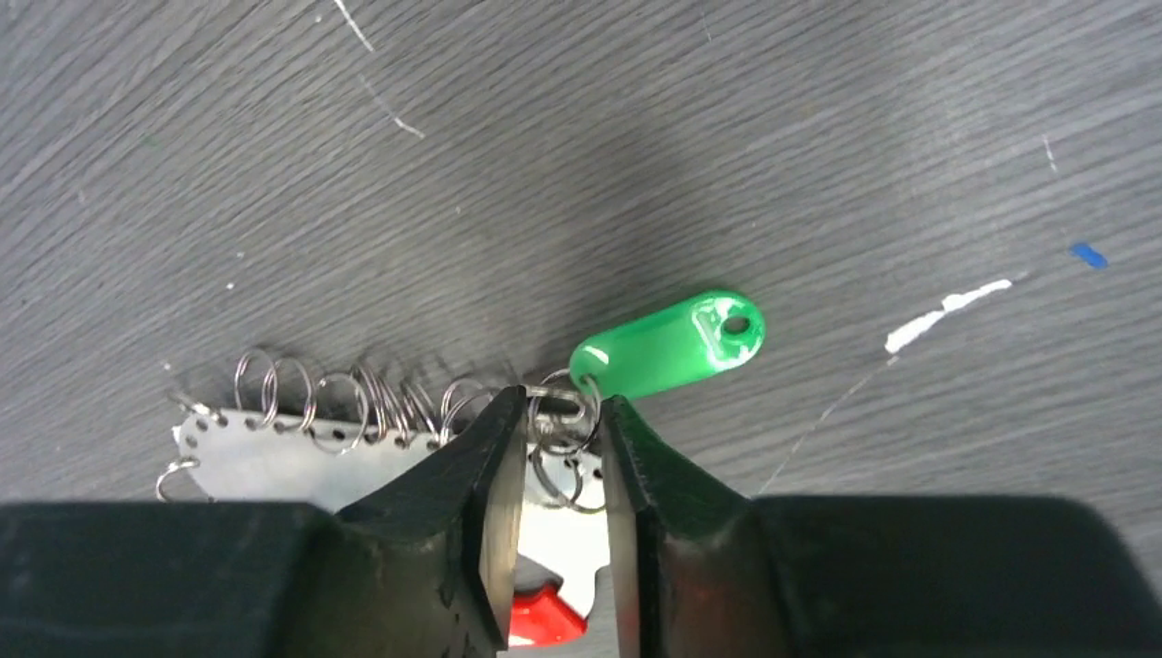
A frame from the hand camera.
Question: I need the width of the green-tagged key near column 691, row 342.
Answer: Around 1.8 centimetres, I'd say.

Question: Depth of the green-tagged key near column 691, row 342 from the viewer?
Answer: Depth: 14.0 centimetres.

Question: Determine the length of the green-tagged key near column 691, row 342.
Answer: 4.8 centimetres or so.

